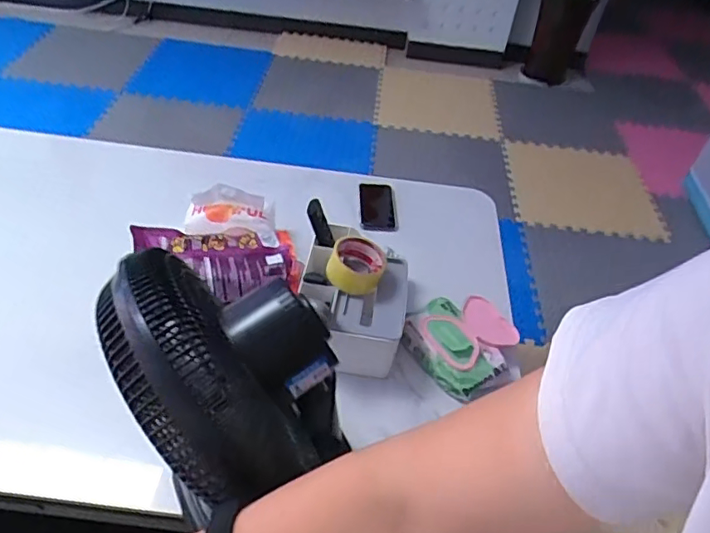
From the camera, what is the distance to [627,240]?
2.213 meters

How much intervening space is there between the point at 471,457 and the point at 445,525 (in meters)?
0.042

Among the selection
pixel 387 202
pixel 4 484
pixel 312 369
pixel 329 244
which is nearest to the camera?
pixel 312 369

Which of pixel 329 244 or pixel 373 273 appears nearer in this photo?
pixel 373 273

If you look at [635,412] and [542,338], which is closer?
[635,412]

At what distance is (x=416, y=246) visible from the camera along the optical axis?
169.5 centimetres

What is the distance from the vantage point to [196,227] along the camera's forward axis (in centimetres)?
107.4

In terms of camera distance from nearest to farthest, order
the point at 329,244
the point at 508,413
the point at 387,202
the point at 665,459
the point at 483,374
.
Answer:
the point at 665,459
the point at 508,413
the point at 483,374
the point at 329,244
the point at 387,202

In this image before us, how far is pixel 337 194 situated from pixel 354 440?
2.264 feet

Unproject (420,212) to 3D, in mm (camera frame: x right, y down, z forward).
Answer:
(181, -151, 1534)

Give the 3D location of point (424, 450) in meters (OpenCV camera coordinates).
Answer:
(0.040, 0.107, 0.320)

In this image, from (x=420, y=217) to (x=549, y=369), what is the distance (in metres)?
1.310

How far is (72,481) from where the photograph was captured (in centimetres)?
72.8

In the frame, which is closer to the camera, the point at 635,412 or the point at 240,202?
the point at 635,412

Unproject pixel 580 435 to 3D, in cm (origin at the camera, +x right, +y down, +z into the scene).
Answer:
(10.0, 7.5, 24.5)

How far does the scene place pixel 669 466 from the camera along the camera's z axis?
227 mm

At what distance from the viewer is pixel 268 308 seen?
52.9 cm

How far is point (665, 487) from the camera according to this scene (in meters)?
0.233

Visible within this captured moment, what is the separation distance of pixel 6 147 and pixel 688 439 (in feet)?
5.224

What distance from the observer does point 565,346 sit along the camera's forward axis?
0.904 ft

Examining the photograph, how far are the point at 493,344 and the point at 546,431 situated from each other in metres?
0.677

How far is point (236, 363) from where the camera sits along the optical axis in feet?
1.560

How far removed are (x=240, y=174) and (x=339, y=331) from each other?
72.8 cm
